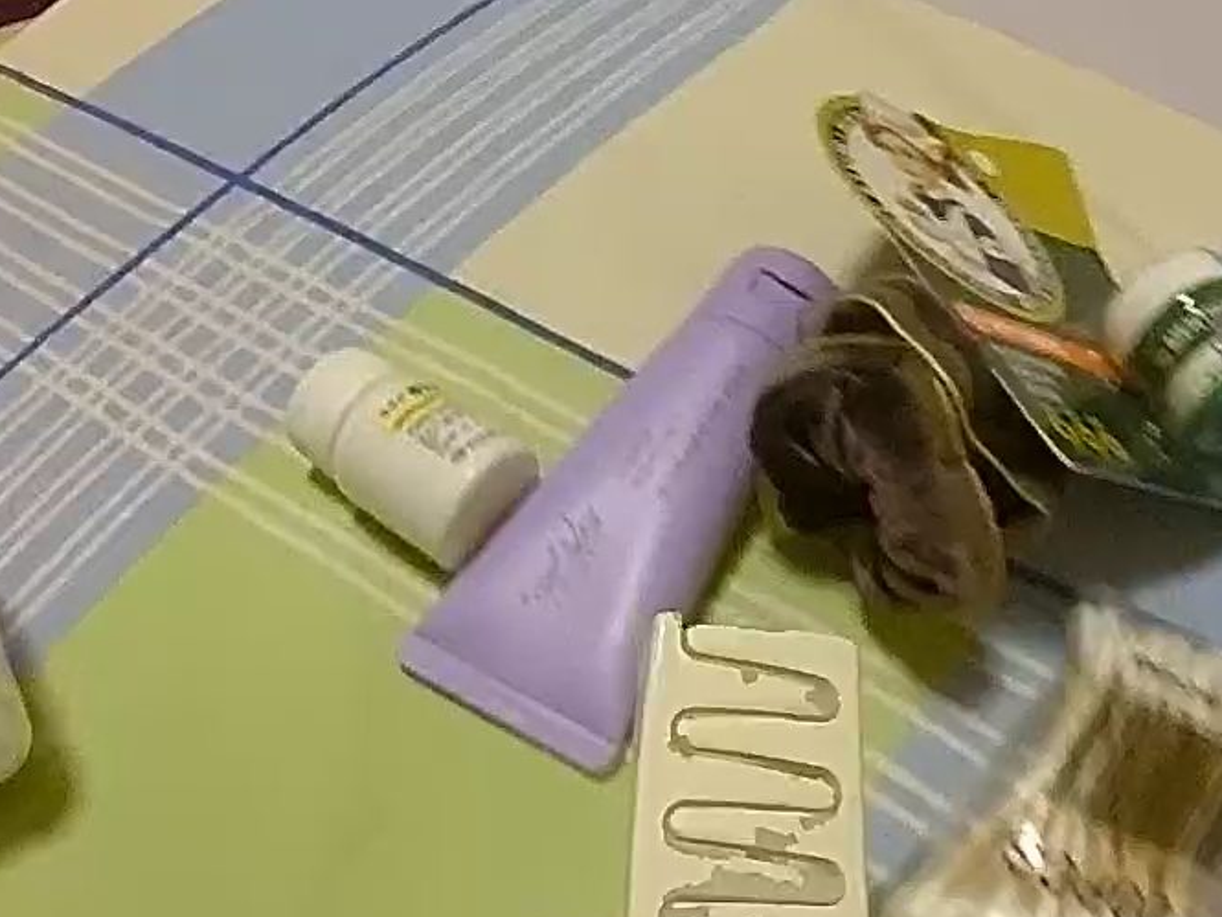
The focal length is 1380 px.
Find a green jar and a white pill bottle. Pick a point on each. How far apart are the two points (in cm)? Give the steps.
Green jar: at (1208, 348), depth ≈ 24.4 cm
White pill bottle: at (408, 458), depth ≈ 23.7 cm
Gap across the image ≈ 14.8 cm
Depth gap = 24.4 - 23.7 = 0.7 cm
Straight-line distance = sqrt(gap across the image^2 + depth gap^2) = sqrt(14.8^2 + 0.7^2) = 14.8 cm
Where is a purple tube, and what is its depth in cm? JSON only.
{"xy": [647, 504], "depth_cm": 24.2}
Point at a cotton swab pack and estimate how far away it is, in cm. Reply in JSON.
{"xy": [1125, 835], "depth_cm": 20.5}
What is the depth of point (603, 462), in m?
0.247
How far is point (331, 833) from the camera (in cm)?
22.3
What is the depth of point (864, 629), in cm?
25.2
